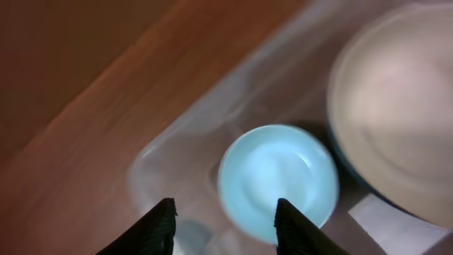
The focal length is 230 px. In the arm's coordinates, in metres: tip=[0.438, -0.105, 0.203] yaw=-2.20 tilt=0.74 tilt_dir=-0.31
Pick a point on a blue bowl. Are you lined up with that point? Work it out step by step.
Blue bowl: at (277, 180)
Where the gripper would land, going straight down: (269, 193)
Offset right in the image ≈ 0.010 m
Offset up in the image ≈ 0.015 m
Image right, in the arm's axes = (cos(yaw), sin(yaw)) = (cos(-2.20), sin(-2.20)) = (-0.589, -0.808)
Image up, in the arm's axes = (-sin(yaw), cos(yaw)) = (0.808, -0.589)
Move = offset right × image right + offset up × image up = 0.010 × (-0.589, -0.808) + 0.015 × (0.808, -0.589) = (0.006, -0.017) m
Goal = tip + move = (0.438, -0.105) + (0.006, -0.017) = (0.444, -0.122) m
Distance to move = √(0.006² + (-0.017)²) = 0.018 m
Lined up (within 0.02 m)? 0.018 < 0.02, so yes
